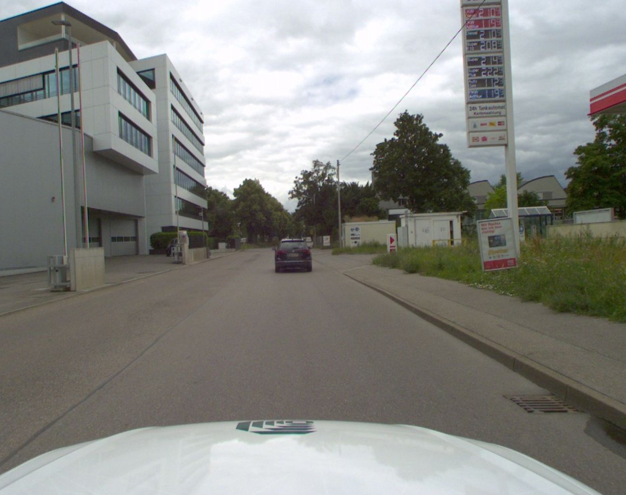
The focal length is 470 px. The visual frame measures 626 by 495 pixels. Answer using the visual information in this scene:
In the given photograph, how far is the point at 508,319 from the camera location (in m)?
7.90

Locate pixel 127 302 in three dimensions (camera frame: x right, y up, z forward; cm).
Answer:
(-500, -146, 1221)

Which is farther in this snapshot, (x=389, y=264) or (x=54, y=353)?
(x=389, y=264)

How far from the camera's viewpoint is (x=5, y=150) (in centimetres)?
2569

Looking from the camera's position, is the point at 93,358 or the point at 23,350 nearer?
the point at 93,358

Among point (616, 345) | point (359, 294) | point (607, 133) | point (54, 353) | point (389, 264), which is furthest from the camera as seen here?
point (607, 133)

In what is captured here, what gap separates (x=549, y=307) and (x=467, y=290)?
2.97 m

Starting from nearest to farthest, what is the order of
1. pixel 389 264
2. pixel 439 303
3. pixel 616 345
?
pixel 616 345, pixel 439 303, pixel 389 264

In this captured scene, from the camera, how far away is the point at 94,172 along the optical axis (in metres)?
33.9

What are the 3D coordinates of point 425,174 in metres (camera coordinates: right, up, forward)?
(11.41, 7.62, 51.15)

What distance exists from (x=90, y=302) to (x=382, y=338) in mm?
8798

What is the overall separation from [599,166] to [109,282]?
174ft

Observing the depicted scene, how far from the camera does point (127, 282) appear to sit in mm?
18984

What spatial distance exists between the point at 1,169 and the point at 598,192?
59697 millimetres

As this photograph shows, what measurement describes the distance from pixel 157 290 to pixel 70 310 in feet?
14.9

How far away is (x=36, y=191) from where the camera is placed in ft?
91.2

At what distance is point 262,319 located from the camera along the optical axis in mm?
9178

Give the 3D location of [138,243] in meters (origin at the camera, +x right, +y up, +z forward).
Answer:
(-17.64, 0.44, 45.86)

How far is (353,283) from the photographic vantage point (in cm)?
1594

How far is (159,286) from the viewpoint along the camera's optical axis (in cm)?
1714

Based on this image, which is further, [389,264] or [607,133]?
[607,133]

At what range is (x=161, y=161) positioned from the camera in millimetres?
52240

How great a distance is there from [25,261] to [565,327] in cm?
2874
